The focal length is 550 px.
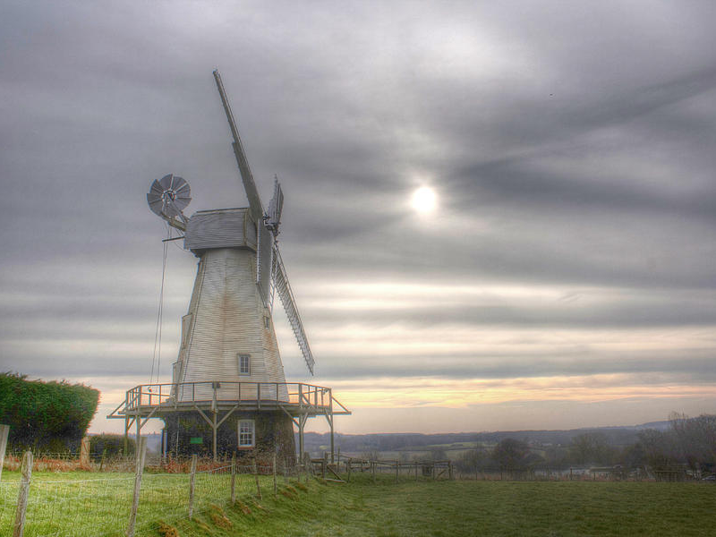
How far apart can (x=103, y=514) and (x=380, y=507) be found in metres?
11.2

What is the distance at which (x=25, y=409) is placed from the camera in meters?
21.5

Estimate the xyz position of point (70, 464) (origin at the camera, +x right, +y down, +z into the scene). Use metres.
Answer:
(-10.42, 7.11, 19.70)

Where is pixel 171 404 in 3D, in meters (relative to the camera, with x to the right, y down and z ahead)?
(-8.41, 6.14, 24.62)

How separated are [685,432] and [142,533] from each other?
6615 centimetres

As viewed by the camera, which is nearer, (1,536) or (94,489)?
(1,536)

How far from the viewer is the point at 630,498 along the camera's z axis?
2170 cm

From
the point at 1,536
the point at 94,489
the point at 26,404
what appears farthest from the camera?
the point at 26,404

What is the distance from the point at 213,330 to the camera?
26749 mm

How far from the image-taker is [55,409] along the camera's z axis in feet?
74.2

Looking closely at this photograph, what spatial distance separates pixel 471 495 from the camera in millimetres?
23204

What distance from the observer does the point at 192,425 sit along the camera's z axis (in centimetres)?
2503

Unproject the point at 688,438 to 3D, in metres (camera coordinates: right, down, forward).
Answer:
(34.52, 17.83, 58.75)

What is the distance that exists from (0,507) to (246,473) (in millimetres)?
13892

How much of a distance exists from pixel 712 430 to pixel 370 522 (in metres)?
54.8

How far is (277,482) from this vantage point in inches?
754

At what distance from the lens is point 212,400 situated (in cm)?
2434

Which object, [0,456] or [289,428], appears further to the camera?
[289,428]

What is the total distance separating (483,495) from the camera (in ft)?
76.5

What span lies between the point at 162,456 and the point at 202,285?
823cm

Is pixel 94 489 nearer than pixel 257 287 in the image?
Yes

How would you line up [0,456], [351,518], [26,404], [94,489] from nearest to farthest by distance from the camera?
[0,456]
[94,489]
[351,518]
[26,404]

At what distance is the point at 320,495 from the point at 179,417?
8842 mm
